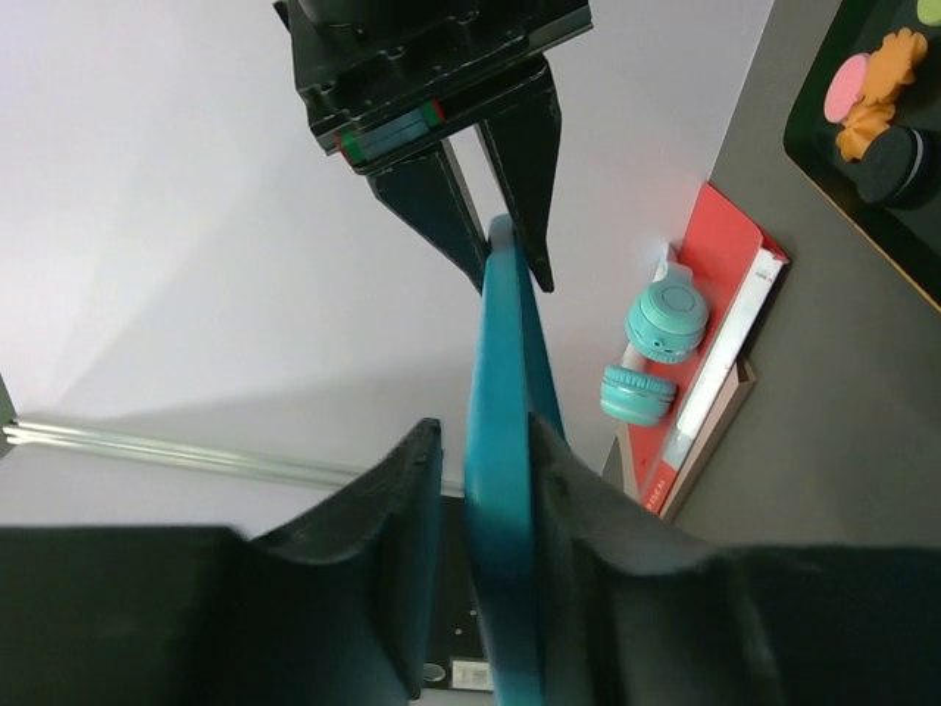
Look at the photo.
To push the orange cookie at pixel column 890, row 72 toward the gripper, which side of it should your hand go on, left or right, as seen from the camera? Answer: right
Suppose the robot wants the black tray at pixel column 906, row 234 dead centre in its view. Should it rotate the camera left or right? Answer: right
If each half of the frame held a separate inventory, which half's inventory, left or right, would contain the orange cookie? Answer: right
